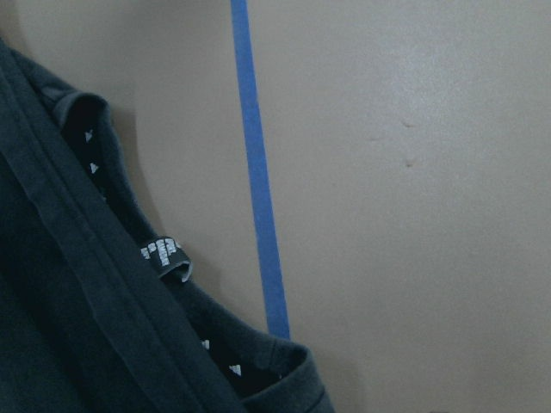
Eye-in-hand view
Question: How far does the camera sit from the spot at (405,55)? (in cm)
Answer: 21.3 cm

Question: Tell me whether the spot at (437,205) is closer to the camera than the spot at (503,388).
Answer: no

Question: Let me know the depth of the spot at (72,157). (in cm)
Answer: 21.2 cm

Question: What's the depth of the spot at (343,92) in this frame? (in cm)
Answer: 21.3 cm

Question: Tell me how far into the scene the spot at (232,212) sits, measured from the camera. (in cm)
Answer: 20.3 cm

Question: Work out how far the spot at (221,105) is from the camera's viewpoint. (in cm)
Answer: 22.3 cm

